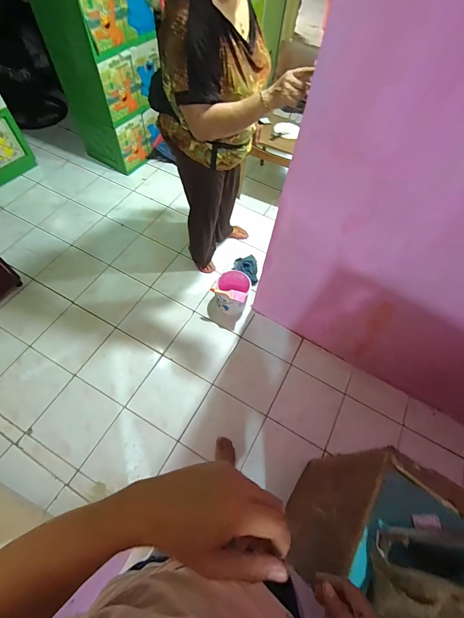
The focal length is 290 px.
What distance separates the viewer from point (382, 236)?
993 mm

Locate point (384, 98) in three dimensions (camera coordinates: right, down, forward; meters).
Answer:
(0.385, -0.532, 0.733)

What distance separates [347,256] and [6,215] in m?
2.318

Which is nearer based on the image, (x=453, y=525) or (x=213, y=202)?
(x=453, y=525)

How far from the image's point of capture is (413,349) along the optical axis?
1.463 m

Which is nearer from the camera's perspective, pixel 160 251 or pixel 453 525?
pixel 453 525

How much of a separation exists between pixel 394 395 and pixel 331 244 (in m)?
0.944

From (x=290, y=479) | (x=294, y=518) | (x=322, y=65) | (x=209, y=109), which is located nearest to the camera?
(x=322, y=65)

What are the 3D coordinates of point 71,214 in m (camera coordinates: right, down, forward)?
(-1.153, -0.680, 2.099)

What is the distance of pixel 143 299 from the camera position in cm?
173.9

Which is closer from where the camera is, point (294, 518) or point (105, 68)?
point (294, 518)

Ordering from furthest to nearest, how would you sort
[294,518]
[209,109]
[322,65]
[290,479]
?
[290,479] > [294,518] > [209,109] > [322,65]

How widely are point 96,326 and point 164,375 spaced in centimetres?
48.0

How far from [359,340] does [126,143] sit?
2.068m

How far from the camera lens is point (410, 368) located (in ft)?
5.037

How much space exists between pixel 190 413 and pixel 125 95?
206.1 centimetres

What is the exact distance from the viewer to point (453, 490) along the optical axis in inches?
26.82

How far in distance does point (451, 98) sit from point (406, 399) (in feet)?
4.474

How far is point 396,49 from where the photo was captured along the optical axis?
25.87 inches

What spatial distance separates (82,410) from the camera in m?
1.419

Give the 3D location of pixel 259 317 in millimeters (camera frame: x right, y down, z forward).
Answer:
(155, 47, 1659)

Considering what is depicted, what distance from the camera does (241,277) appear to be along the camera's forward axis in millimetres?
1617

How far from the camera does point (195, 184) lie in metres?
1.380
